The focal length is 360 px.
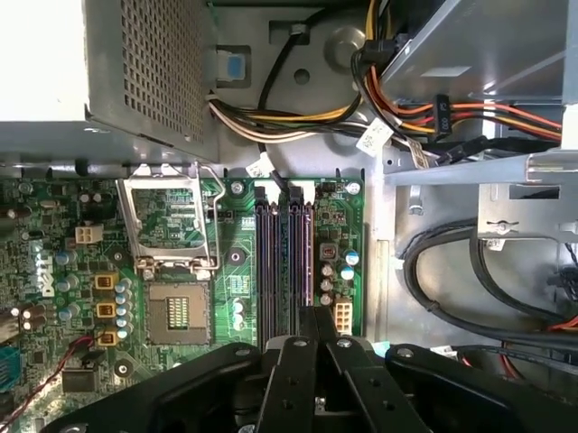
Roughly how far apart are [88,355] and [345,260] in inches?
6.94

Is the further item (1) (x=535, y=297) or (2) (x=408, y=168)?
(1) (x=535, y=297)

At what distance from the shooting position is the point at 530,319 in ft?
0.804

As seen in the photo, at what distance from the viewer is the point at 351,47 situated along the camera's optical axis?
223mm

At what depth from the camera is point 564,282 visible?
0.233 metres

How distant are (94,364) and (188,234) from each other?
0.349 ft

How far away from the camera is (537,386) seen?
9.55 inches

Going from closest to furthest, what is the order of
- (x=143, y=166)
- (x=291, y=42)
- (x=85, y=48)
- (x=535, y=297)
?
(x=85, y=48)
(x=143, y=166)
(x=291, y=42)
(x=535, y=297)

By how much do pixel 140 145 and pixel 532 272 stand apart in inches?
10.11

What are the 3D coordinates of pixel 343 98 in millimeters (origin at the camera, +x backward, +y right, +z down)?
(-225, 34, -77)

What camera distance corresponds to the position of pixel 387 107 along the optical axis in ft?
0.616

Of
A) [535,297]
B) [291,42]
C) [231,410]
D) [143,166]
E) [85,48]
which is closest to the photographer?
[85,48]

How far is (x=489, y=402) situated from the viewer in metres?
0.085

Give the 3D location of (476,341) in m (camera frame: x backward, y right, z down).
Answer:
(-0.241, 0.127, 0.082)

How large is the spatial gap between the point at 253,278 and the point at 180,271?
0.046 metres

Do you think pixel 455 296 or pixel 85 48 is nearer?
pixel 85 48

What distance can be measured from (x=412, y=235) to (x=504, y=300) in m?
0.067

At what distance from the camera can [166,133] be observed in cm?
13.0

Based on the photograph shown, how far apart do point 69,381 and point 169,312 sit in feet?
0.265

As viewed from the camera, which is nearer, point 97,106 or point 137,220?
point 97,106

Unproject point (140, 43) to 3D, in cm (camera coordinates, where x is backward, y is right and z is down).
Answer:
(-10.6, -4.5, -5.3)

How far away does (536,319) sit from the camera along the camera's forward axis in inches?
9.61

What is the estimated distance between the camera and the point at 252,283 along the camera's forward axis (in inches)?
8.92
